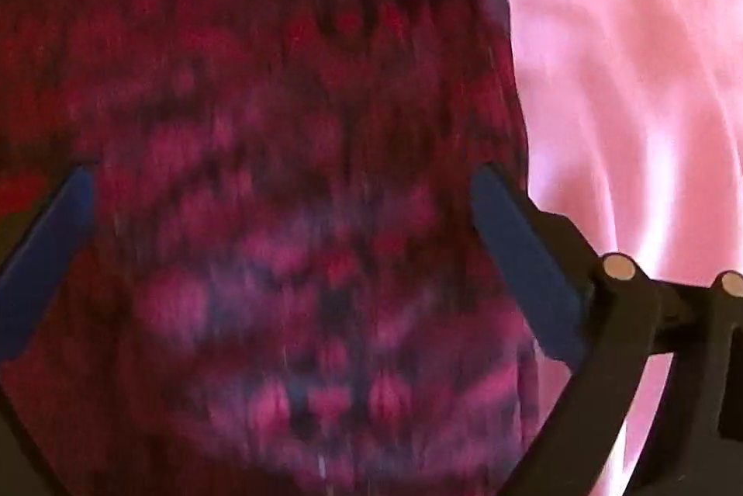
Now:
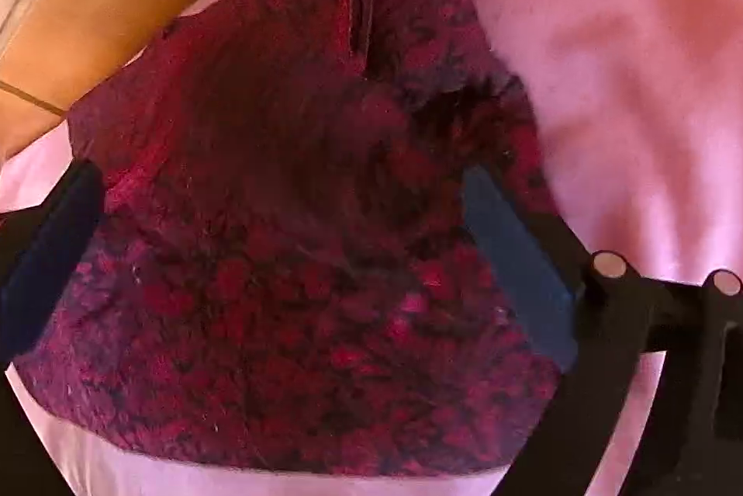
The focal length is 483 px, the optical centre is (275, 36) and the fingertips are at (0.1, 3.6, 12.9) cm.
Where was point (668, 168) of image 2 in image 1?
[615, 152]
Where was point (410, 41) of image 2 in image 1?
out of view
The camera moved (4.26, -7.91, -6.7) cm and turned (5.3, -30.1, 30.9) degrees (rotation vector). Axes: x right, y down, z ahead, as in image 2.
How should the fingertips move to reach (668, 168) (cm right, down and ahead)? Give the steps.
In image 1: (615, 152)
Lens distortion: too large to triangulate
Depth by eye ≈ 12.0 cm
Right of the camera ≈ 13.5 cm
Down from the camera ≈ 4.5 cm
Offset = (right, down, depth) - fingertips = (13.5, 4.5, 12.0) - (0.1, 3.6, 12.9) = (13.4, 0.9, -0.9) cm
Between the fingers? no
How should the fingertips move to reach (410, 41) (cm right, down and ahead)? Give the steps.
In image 1: out of view, so can't triangulate
Depth by eye ≈ 20.8 cm
Right of the camera ≈ 6.0 cm
Down from the camera ≈ 0.2 cm
Offset = (right, down, depth) - fingertips = (6.0, 0.2, 20.8) - (0.1, 3.6, 12.9) = (5.9, -3.4, 7.9) cm
Between the fingers? no
